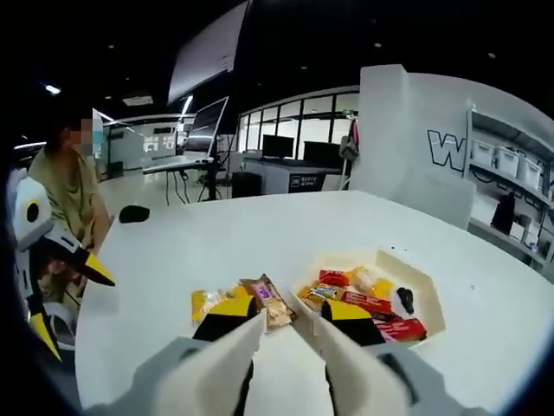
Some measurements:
**Question:** From where this photo was taken, how far away is the yellow packet near (206, 302) (cm)?
**Answer:** 17.2

**Question:** What is the depth value of the brown-and-purple packet near (268, 300) (cm)?
**Answer:** 19.2

**Question:** Along the viewing direction, how far away is the long red bar near (368, 303) (cm)?
**Answer:** 18.7

**Question:** Which object, the shallow cream tray near (430, 300) or the white table near (260, 225), has more distance to the camera?
**Answer:** white table

**Question:** If you measured from the camera, would point (199, 315) or point (324, 119) be closer?
**Answer:** point (199, 315)

**Question:** Which is the far one, point (259, 181) or point (274, 239)?
**Answer:** point (259, 181)

**Question:** how far apart the yellow packet near (206, 302) and the white table near (260, 225)
(Unit: cm)
**Answer:** 26.4

**Question:** Distance from the brown-and-purple packet near (268, 300) to the long red bar near (368, 303) (cm)?
**Answer:** 12.0

